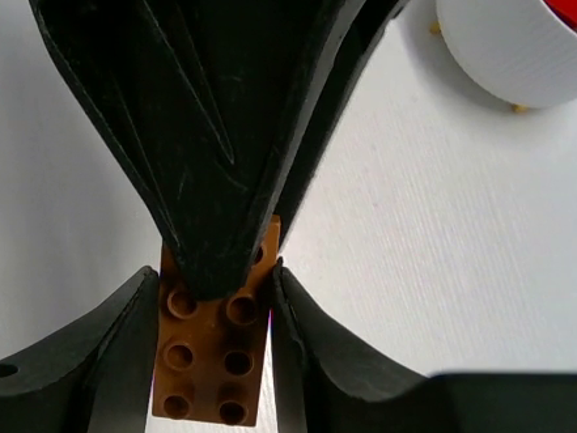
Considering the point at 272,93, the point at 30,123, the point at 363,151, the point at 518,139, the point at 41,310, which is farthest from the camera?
the point at 518,139

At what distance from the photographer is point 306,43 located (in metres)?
0.10

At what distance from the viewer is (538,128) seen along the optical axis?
41.8 cm

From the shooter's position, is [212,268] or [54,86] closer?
[212,268]

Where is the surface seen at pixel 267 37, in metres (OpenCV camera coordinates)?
(-0.004, -0.037, 0.105)

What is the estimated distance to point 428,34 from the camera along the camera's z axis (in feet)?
1.32

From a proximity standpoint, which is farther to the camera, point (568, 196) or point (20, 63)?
point (568, 196)

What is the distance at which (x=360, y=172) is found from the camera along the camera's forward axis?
0.36 meters

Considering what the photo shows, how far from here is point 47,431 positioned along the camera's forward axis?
0.06 meters

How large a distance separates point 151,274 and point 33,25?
24.8 centimetres

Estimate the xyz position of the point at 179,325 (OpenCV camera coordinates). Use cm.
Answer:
(-3.0, 3.0, 13.8)

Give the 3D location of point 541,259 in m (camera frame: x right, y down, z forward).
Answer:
(0.183, 0.032, 0.390)

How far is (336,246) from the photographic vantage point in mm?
338

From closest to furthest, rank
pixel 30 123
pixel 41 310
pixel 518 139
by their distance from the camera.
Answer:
pixel 41 310
pixel 30 123
pixel 518 139

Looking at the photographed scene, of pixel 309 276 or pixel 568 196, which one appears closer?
pixel 309 276

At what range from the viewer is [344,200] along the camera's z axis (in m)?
0.35

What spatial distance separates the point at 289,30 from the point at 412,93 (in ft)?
0.99

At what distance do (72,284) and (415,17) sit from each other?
1.035 ft

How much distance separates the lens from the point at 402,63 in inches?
15.32

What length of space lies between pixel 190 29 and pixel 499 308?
32.6 cm

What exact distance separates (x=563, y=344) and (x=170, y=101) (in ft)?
1.20

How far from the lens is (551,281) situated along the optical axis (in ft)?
1.28

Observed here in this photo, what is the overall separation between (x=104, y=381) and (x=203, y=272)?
0.05 meters
